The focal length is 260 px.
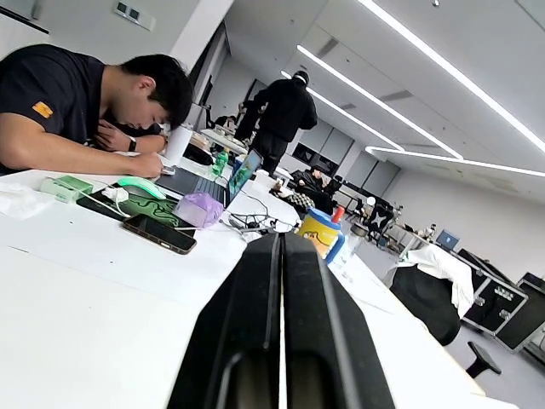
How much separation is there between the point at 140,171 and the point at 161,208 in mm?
173

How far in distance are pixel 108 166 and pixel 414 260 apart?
1758mm

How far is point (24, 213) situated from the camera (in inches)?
16.36

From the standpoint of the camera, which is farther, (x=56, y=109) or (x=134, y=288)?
(x=56, y=109)

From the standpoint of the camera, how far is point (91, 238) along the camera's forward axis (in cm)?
44.9

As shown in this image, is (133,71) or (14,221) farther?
(133,71)

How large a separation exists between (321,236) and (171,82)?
69.4 cm

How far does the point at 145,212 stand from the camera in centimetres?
61.2

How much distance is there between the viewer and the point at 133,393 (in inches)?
10.40

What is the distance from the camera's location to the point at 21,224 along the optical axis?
1.298 feet

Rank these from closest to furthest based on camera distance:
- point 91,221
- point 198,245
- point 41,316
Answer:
point 41,316, point 91,221, point 198,245

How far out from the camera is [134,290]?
0.389 metres

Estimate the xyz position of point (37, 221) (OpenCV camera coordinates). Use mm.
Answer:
(-393, -3, 420)

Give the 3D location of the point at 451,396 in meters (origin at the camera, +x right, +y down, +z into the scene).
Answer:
(0.374, 0.374, 0.553)

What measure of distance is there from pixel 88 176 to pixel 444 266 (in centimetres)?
191.2

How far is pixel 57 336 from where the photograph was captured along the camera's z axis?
0.276 metres

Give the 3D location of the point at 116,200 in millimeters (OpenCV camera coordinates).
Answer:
(-367, -51, 585)

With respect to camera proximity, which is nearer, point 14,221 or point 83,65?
point 14,221

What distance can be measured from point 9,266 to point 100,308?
0.123 meters

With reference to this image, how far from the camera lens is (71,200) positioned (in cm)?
51.1

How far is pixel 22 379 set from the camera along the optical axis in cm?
22.6

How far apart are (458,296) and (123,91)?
2.025 m

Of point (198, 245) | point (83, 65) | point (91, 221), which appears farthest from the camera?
point (83, 65)
